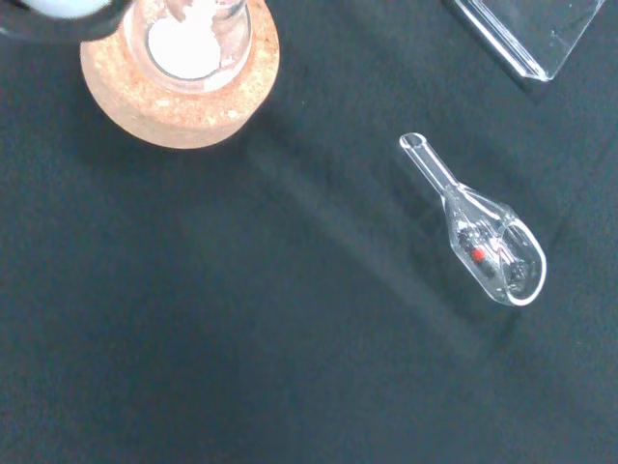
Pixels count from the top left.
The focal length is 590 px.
What's the distance between the flask at pixel (x=189, y=40) and the surface at (x=427, y=347)?
17.9 cm
What's the distance between the scoop at pixel (x=478, y=226) and the surface at (x=407, y=236)?
3.7 cm
What's the distance between the surface at (x=92, y=133) and the surface at (x=234, y=389)?
12.2 cm
What's the distance between the surface at (x=307, y=213) and the surface at (x=285, y=68)?
7.2 cm
